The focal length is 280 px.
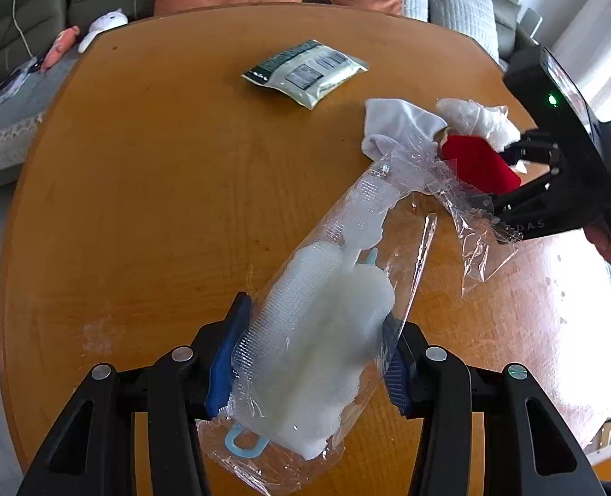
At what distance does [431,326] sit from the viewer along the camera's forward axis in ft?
0.62

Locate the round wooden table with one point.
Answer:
[148, 173]

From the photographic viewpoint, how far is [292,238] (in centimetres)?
19.8

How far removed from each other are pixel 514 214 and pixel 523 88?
84mm

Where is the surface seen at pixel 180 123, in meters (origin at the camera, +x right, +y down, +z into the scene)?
(-0.114, -0.112, 0.223)

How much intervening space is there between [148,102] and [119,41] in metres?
0.21

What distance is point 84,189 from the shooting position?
188mm

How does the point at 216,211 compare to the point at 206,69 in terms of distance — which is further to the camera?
the point at 206,69

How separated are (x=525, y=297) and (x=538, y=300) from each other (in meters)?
0.02

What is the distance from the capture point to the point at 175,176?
203 millimetres

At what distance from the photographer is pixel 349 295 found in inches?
4.07

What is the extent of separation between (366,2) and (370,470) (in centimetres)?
118.9

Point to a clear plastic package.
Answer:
[322, 320]

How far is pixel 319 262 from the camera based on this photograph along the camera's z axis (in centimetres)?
11.1

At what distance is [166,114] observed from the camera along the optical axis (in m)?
0.23

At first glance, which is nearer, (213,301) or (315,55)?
(213,301)

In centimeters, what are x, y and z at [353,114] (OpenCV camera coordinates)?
(4.6, -12.9, 25.1)

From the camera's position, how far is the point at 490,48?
0.83 meters

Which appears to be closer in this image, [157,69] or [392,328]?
[392,328]
